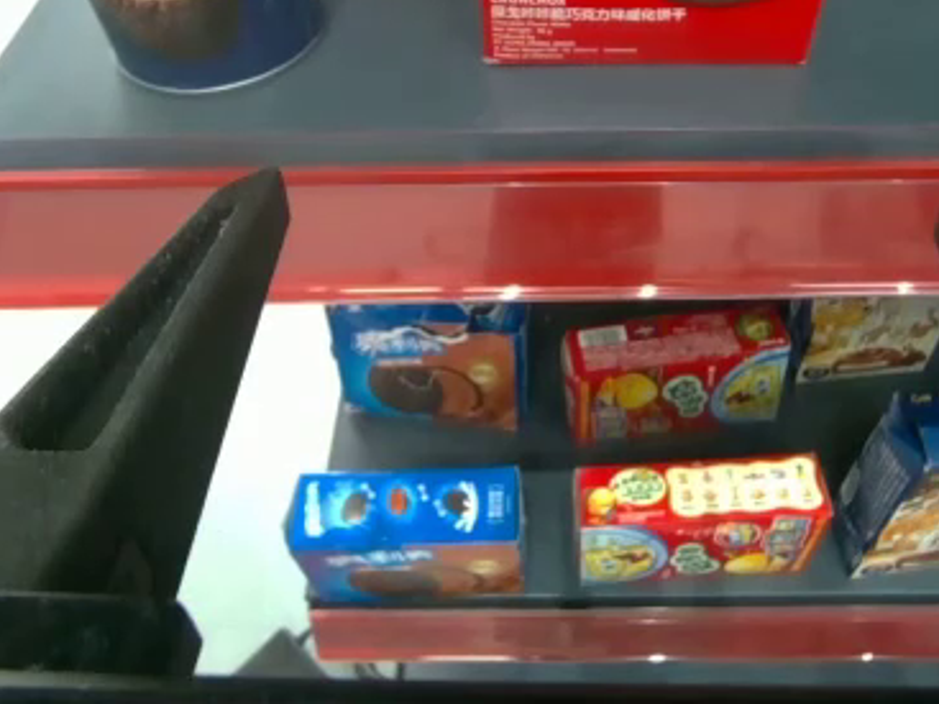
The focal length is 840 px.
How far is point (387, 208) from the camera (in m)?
0.239
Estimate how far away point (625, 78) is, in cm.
25.4
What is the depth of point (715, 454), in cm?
61.1
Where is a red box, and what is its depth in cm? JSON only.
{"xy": [689, 515], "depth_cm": 49.9}
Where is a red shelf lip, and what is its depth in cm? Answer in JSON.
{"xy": [791, 631], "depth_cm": 55.1}
